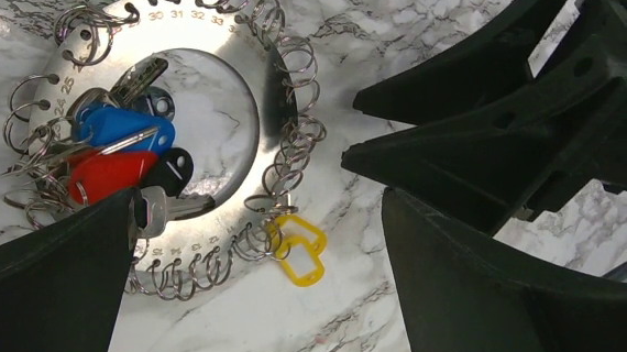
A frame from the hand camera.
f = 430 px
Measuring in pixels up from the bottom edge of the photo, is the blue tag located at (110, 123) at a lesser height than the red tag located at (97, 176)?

no

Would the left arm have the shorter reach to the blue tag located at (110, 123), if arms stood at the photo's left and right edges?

yes

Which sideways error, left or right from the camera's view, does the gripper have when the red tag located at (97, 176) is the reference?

right

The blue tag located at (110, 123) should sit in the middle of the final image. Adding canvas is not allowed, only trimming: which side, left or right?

right

